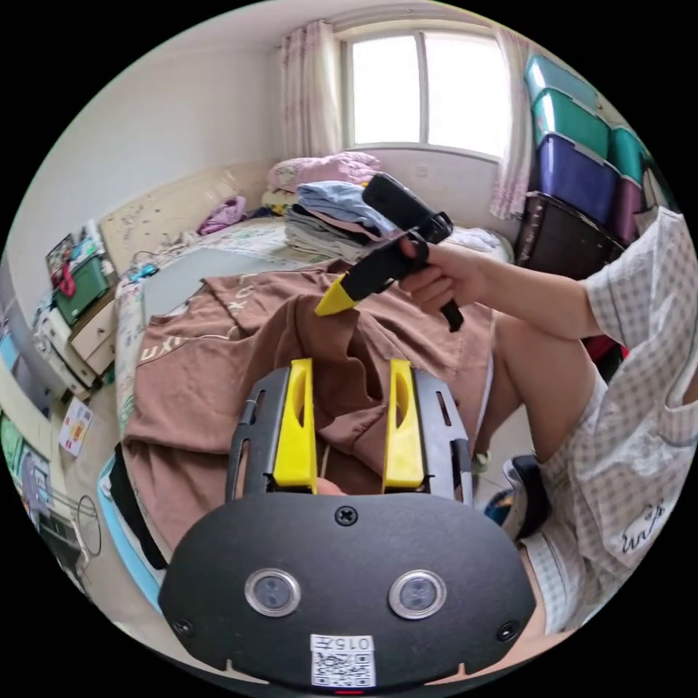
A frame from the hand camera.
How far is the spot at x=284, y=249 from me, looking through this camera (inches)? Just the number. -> 32.9
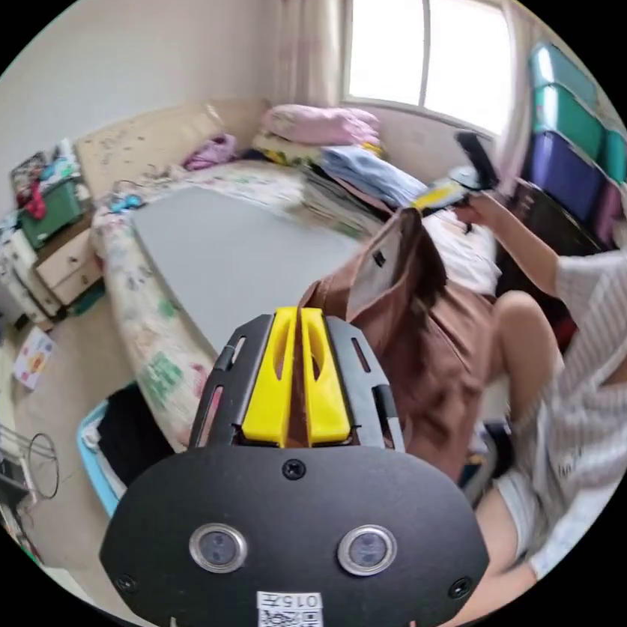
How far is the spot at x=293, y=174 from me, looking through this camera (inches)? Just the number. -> 51.0
